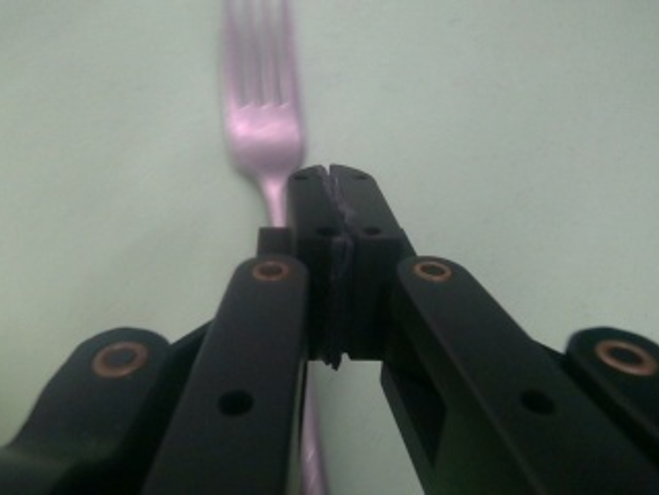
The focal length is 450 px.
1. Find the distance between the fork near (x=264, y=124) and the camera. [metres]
0.141 m
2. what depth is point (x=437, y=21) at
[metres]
0.164 m
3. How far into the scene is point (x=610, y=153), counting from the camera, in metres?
0.174 m
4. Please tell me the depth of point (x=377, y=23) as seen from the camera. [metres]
0.157 m
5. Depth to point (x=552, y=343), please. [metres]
0.154 m
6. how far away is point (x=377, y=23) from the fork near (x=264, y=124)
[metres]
0.057 m
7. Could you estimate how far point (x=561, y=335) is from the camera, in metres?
0.156 m
